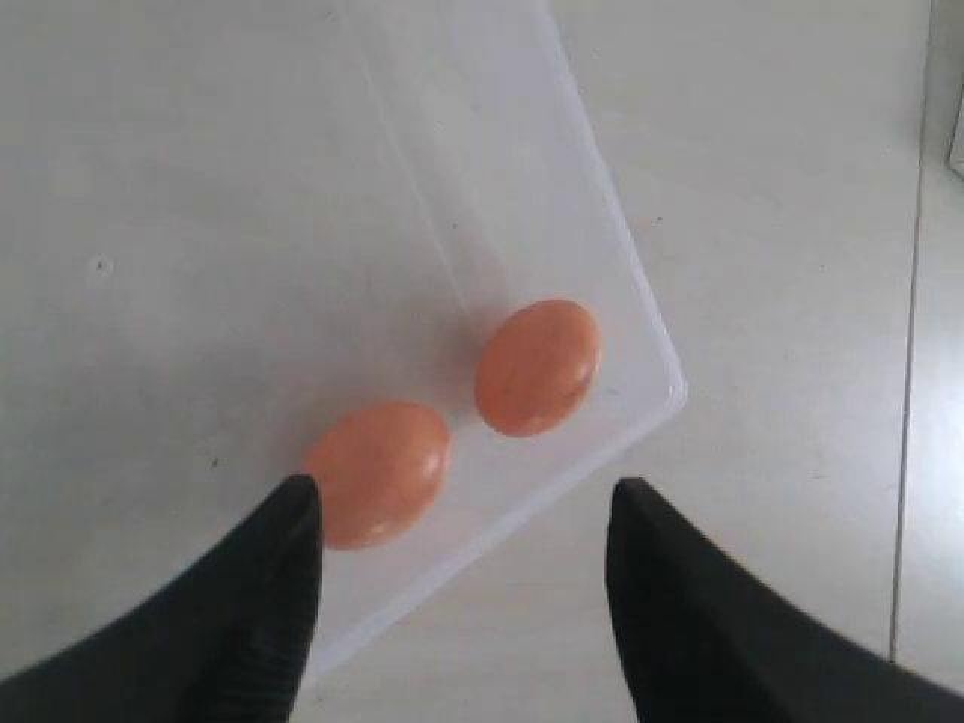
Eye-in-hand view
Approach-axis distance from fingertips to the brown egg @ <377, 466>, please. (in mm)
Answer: 111 millimetres.
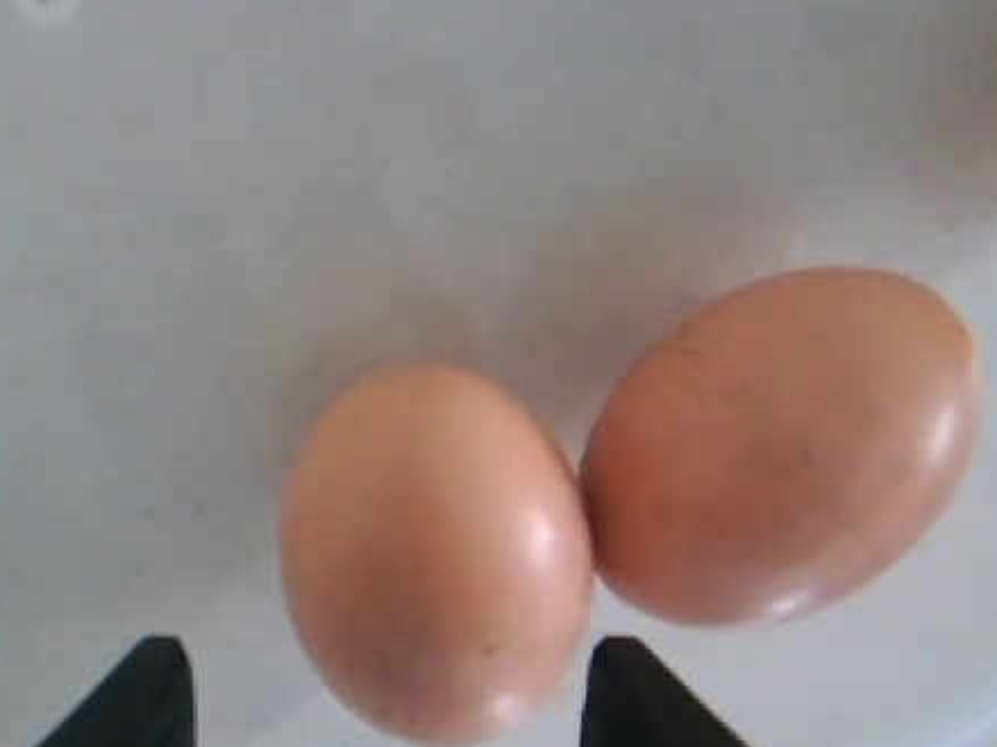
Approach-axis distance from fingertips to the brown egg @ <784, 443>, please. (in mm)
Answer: 29 millimetres.
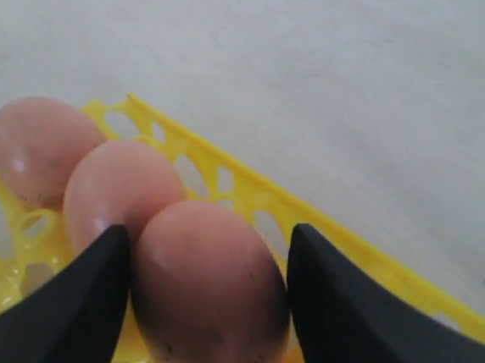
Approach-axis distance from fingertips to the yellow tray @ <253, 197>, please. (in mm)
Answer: 77 millimetres.
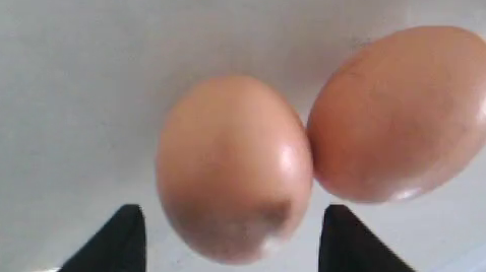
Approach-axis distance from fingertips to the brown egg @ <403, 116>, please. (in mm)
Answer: 15 millimetres.
